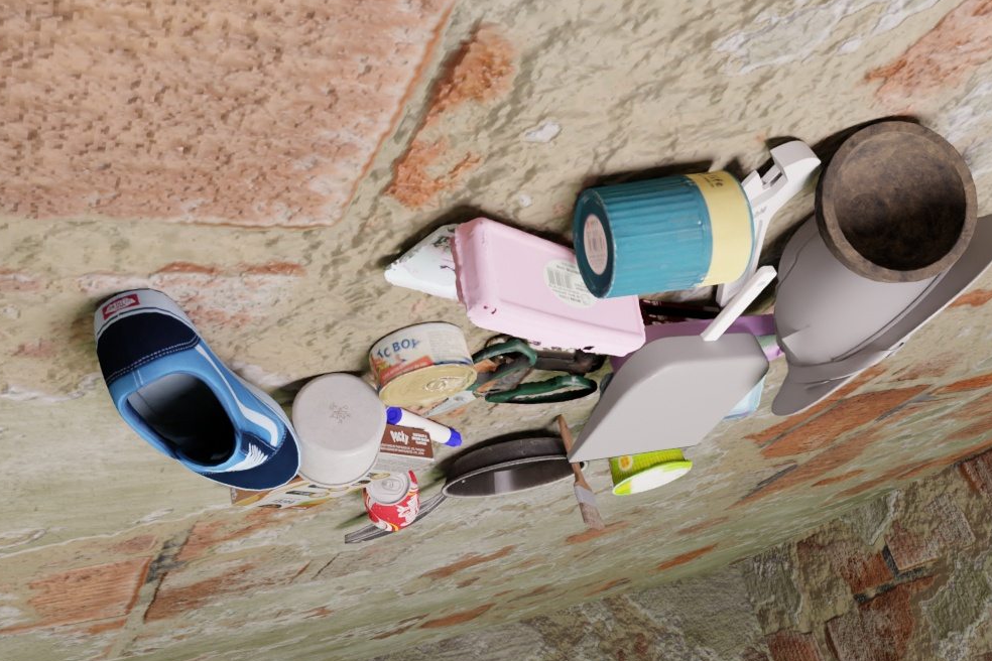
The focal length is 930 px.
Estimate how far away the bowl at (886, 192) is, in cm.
70.9
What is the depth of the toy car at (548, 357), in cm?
85.8
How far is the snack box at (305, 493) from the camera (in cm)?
94.4
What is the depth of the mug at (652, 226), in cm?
67.4
